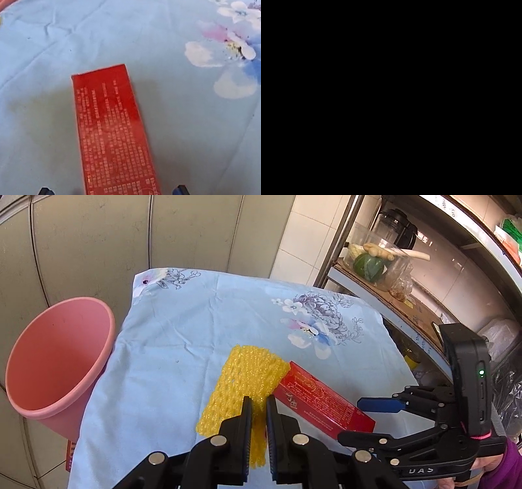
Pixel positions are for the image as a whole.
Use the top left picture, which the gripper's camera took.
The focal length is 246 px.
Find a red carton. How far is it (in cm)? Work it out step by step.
Location: (120, 168)
Endpoints: (83, 175), (152, 162)
Size in pixels = √((152 − 83)² + (175 − 162)²) = 70 px
True size ≈ 3.8 cm
Distance from the camera = focal length × true size / size in pixels = 246 × 3.8 / 70 = 13.4 cm
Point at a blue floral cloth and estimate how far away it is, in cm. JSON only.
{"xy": [231, 164], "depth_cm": 14.9}
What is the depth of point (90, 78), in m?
0.167
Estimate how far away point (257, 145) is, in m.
0.152
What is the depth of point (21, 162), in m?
0.173
